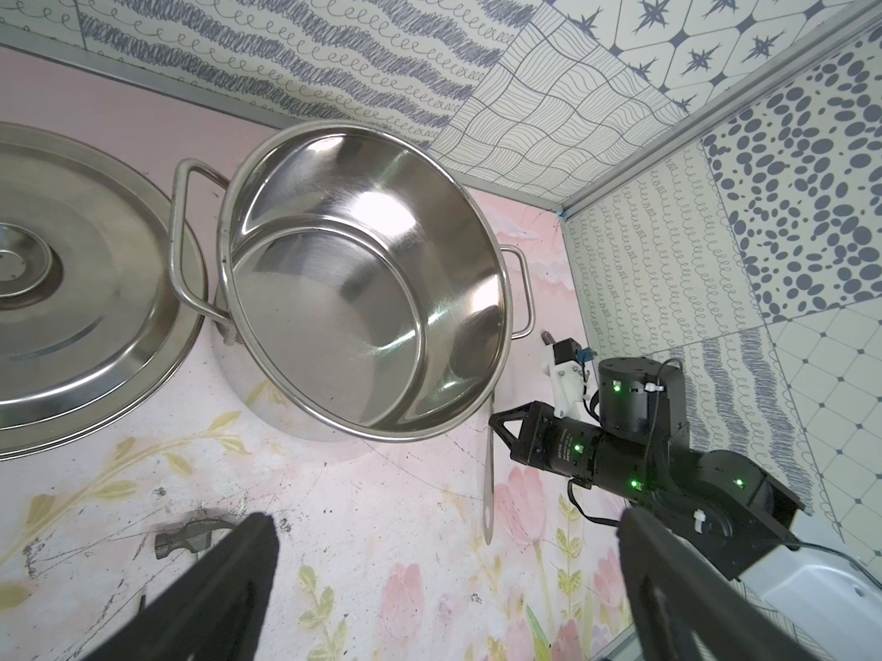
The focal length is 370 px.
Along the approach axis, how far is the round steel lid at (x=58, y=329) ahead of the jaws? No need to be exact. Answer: 20 centimetres.
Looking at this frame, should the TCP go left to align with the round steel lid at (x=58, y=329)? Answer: Yes.
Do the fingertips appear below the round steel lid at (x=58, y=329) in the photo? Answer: Yes.
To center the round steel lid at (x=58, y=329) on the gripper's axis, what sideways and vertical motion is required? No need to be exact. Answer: Left 31 centimetres, down 5 centimetres.
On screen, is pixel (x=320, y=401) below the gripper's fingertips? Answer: No.
